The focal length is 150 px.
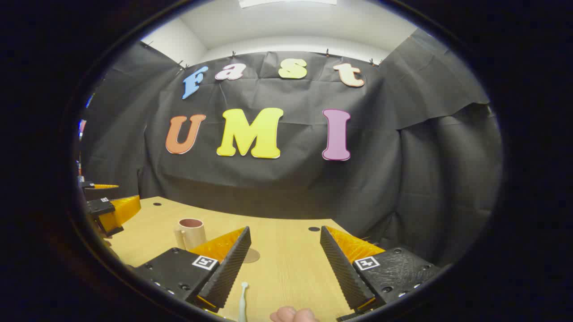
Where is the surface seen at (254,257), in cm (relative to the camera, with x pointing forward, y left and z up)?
(31.5, 9.5, -29.6)

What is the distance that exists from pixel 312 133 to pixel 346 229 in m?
0.602

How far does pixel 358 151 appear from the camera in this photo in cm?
67.7

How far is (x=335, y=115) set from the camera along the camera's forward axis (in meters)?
0.684

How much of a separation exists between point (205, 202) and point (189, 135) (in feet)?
1.602

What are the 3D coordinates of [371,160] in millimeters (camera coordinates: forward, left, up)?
(667, -439, 27)

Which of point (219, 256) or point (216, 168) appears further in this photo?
point (216, 168)

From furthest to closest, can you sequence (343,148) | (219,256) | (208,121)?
1. (208,121)
2. (343,148)
3. (219,256)

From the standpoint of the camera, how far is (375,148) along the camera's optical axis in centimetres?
67.0

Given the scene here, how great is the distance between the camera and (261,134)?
0.728 m

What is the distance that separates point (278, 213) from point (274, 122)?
53.4 cm

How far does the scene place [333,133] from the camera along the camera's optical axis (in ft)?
2.212

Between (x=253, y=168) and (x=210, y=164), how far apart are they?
0.248m

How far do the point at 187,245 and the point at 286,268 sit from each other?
0.268 meters

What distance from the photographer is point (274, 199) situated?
0.679 metres

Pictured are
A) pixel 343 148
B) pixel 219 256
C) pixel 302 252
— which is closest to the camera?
pixel 219 256

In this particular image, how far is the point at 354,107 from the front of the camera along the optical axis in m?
0.692

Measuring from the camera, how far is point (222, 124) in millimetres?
751

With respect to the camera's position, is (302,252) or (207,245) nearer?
(207,245)

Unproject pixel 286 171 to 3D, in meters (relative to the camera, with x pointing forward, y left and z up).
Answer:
(0.681, 0.009, -0.034)

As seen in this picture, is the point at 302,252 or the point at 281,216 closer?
the point at 302,252

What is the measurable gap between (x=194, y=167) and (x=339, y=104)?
0.919 metres

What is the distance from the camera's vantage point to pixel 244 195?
2.216 feet
